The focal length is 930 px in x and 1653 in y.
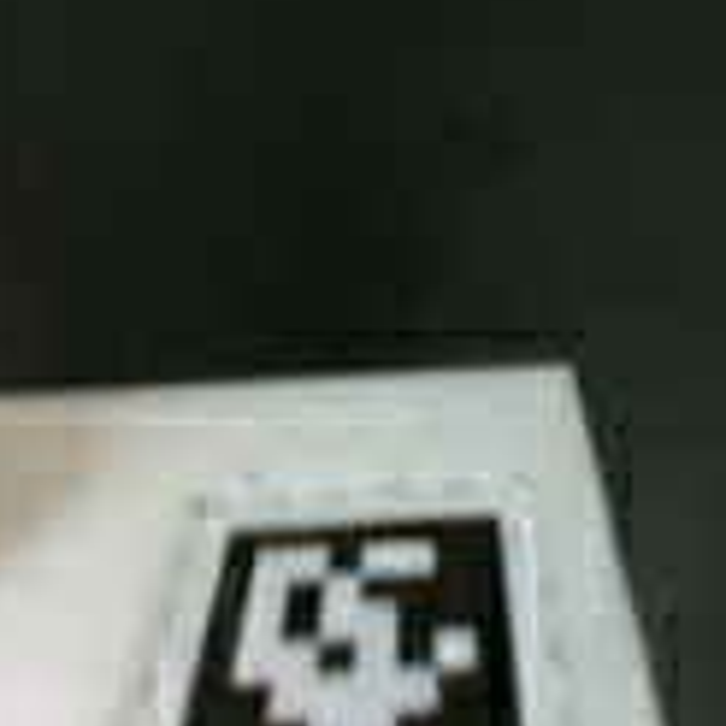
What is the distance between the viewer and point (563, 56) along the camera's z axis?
124mm

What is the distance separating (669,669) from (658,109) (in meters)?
0.05

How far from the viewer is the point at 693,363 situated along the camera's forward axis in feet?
0.43

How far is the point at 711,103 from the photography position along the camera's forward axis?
0.408ft

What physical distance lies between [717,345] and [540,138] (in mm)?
32

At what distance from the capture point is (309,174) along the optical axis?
12.9cm

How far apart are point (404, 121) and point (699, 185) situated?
0.04m

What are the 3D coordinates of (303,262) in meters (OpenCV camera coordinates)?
(-0.008, -0.008, 0.131)

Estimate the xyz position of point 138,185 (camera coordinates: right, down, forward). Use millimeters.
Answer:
(-30, -13, 130)

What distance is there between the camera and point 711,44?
123mm

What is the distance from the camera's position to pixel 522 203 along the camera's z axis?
0.421 ft

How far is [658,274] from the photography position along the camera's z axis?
0.425 ft

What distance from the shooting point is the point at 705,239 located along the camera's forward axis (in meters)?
0.13

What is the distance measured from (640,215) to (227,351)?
2.33 inches

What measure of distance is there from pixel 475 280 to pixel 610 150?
0.070ft

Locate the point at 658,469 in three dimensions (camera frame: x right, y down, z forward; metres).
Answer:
(0.044, 0.009, 0.136)

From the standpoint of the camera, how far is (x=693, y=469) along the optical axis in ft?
0.44

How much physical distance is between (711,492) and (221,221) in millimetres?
75
